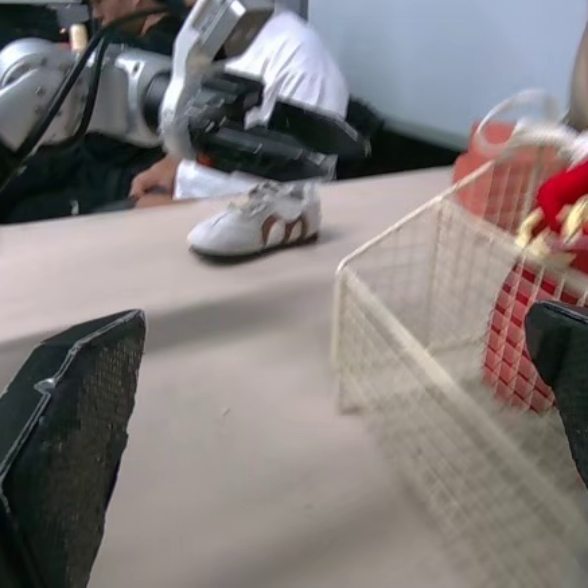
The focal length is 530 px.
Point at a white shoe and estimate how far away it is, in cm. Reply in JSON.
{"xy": [279, 214], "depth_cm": 56.7}
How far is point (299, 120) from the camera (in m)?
0.370
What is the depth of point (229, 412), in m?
0.355
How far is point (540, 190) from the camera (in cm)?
24.9
